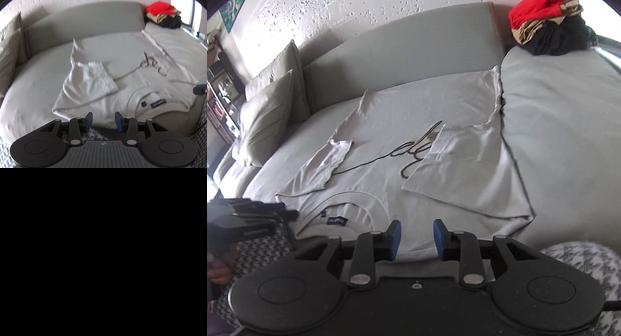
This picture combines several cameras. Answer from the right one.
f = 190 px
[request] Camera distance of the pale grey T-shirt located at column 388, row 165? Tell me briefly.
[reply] Estimated at 280 millimeters.
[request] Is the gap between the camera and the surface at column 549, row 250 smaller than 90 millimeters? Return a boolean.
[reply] false
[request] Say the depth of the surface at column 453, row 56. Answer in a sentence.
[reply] It's roughly 489 millimeters from the lens.
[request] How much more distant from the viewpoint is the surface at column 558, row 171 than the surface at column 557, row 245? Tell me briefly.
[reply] 44 millimeters behind.
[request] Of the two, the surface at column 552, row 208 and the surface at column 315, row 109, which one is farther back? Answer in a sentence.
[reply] It would be the surface at column 315, row 109.
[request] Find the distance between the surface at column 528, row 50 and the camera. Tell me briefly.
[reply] 337 millimeters or so.
